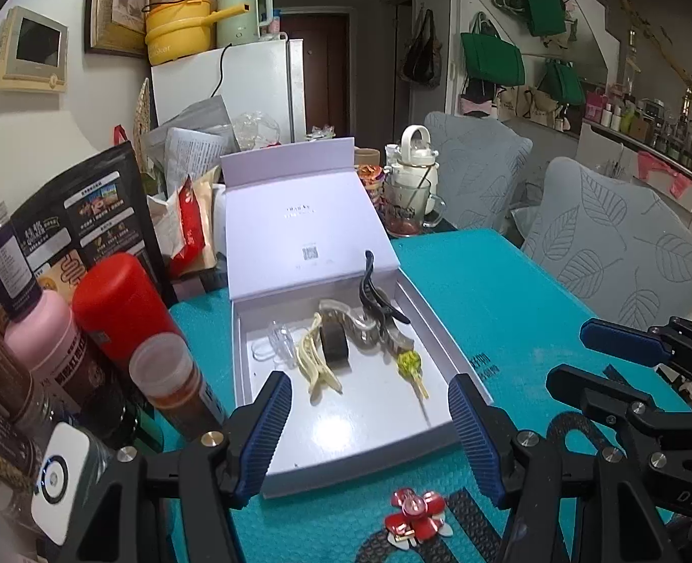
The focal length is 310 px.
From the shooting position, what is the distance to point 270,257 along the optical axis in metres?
0.396

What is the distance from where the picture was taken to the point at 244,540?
19.1 centimetres

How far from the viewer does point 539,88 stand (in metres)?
1.697

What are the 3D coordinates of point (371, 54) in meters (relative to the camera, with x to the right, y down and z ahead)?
(0.238, -2.537, 2.769)

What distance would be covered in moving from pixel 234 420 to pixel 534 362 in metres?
0.373

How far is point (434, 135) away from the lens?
92.7 centimetres

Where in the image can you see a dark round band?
[334, 344]

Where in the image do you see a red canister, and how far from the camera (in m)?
(116,303), 0.249 m

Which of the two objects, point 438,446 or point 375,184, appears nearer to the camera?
point 438,446

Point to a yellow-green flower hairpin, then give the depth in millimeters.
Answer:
[411,366], 318 millimeters

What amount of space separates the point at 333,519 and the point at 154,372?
19.5cm

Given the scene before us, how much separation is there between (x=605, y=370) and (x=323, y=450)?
384 mm

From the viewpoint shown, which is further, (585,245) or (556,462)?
(585,245)

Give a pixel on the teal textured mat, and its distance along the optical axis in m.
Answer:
[494,298], 0.425 m

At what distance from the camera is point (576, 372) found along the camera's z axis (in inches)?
4.07

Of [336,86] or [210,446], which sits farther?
[336,86]

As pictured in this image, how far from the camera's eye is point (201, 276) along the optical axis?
1.414 ft

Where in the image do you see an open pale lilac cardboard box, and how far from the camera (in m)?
[287,470], 0.200 m

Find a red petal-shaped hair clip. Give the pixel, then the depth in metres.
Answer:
[416,510], 0.191 metres

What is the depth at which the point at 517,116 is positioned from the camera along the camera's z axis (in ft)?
6.029

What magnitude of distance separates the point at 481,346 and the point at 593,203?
0.419 m

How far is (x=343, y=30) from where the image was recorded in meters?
2.895

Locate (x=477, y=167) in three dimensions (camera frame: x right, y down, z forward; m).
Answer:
(0.373, -0.333, 0.793)
